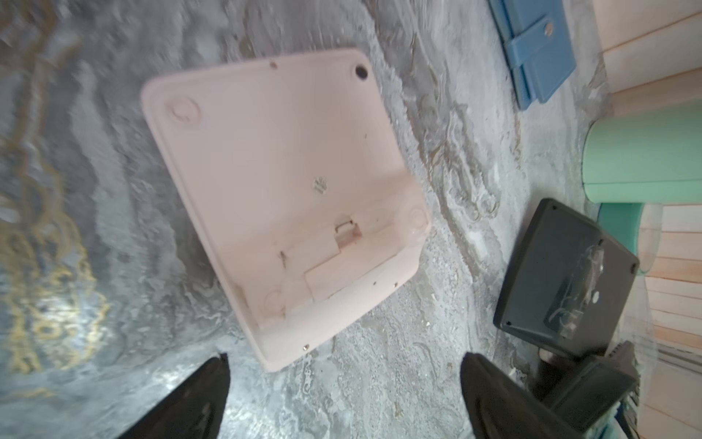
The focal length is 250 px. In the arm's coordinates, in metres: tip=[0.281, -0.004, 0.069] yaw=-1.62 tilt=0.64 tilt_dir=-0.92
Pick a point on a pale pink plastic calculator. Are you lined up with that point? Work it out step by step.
Pale pink plastic calculator: pixel (281, 182)
Where the gripper would land if lowered straight down: (312, 327)
Error right in the image: about -0.012 m
Error up in the image: about 0.067 m
Image right, in the arm's axes = (cos(yaw), sin(yaw)) = (cos(-1.62), sin(-1.62)) = (-0.049, -0.999)
Image up, in the arm's axes = (-sin(yaw), cos(yaw)) = (0.999, -0.049)
Move = error right * image right + error up * image up = -0.012 * (-0.049, -0.999) + 0.067 * (0.999, -0.049) = (0.068, 0.009) m
Target = tip + move = (0.281, -0.004) + (0.068, 0.009) = (0.349, 0.005) m
Distance to move = sqrt(0.068^2 + 0.009^2) = 0.069 m
Lined up (within 0.02 m)? 0.069 >= 0.02, so no
